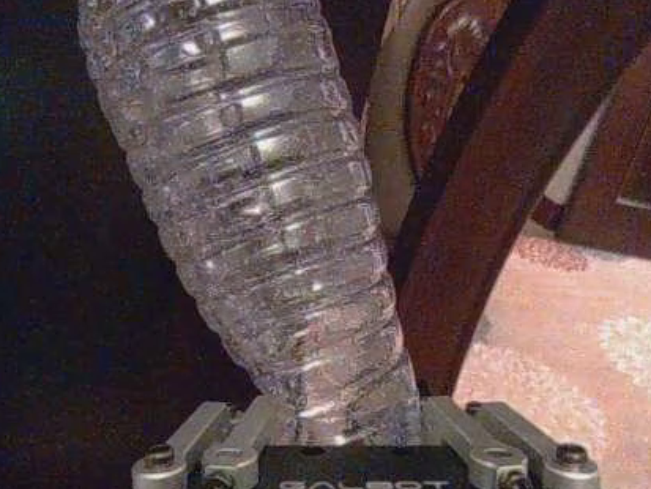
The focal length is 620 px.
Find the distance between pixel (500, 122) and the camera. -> It's 0.338m away.
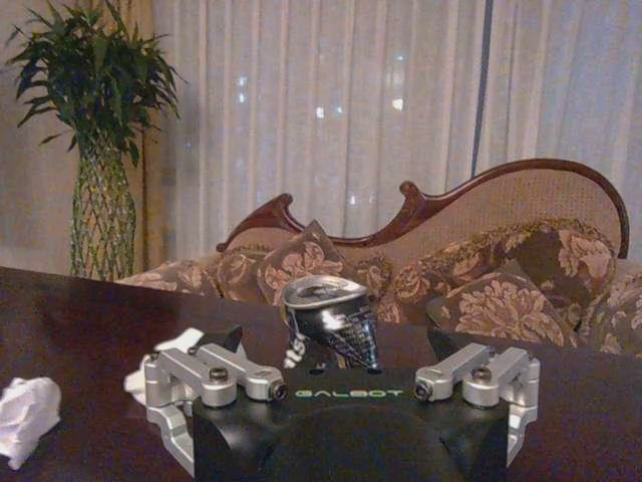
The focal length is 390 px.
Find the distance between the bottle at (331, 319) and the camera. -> It's 0.233m away.
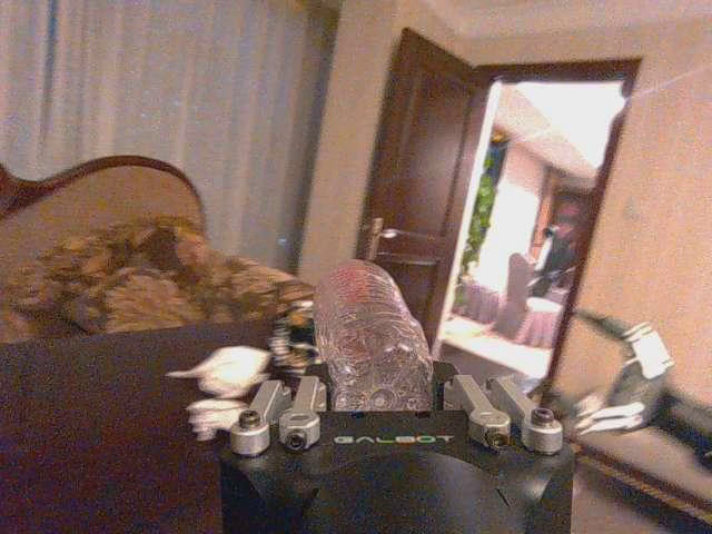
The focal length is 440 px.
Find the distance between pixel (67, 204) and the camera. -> It's 1.651m away.
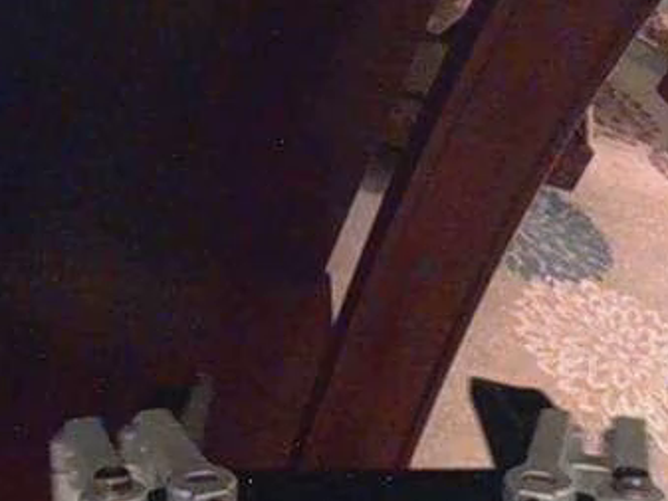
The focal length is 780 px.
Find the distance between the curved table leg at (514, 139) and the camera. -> It's 0.382m away.
